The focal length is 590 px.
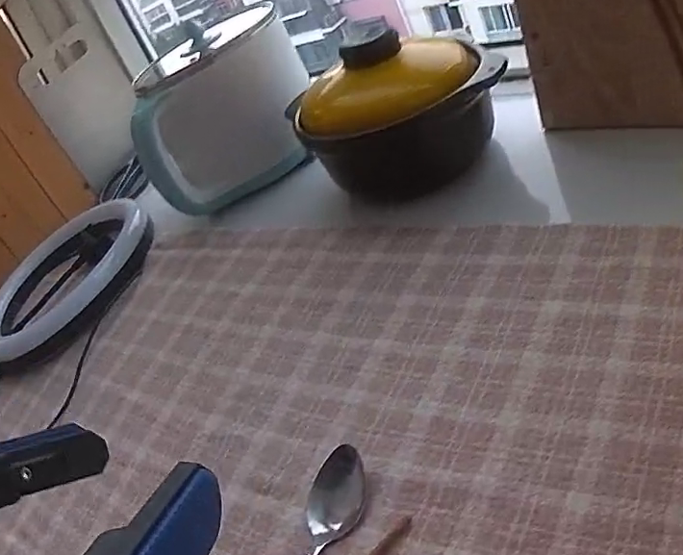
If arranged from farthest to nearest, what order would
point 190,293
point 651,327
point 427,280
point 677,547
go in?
point 190,293 → point 427,280 → point 651,327 → point 677,547

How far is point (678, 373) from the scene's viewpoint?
0.256 m

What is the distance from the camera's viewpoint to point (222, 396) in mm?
395

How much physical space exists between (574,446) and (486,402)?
5.6cm

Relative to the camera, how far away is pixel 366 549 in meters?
0.269

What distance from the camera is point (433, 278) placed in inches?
15.21

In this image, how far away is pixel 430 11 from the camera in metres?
0.592

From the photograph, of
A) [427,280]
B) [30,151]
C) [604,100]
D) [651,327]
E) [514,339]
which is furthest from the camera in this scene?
[30,151]

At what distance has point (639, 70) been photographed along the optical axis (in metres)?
0.388

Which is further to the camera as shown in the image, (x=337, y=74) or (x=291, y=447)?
(x=337, y=74)

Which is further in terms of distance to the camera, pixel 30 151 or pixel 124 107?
pixel 124 107

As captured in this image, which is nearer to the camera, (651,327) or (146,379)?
(651,327)

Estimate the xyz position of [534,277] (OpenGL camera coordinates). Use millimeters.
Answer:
(117, 0, -348)

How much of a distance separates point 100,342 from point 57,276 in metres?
0.212

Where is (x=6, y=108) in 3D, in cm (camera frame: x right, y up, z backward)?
(-44.6, 21.7, -66.0)

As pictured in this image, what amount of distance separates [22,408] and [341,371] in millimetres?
352

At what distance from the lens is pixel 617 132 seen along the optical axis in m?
0.425

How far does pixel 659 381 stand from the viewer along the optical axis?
0.259 m

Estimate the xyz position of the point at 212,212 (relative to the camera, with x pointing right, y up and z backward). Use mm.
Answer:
(-134, 67, -597)

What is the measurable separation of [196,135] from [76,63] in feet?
1.165

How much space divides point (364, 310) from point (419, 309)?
0.042 metres

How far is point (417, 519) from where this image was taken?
0.268m

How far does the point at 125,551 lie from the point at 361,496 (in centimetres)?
21.7
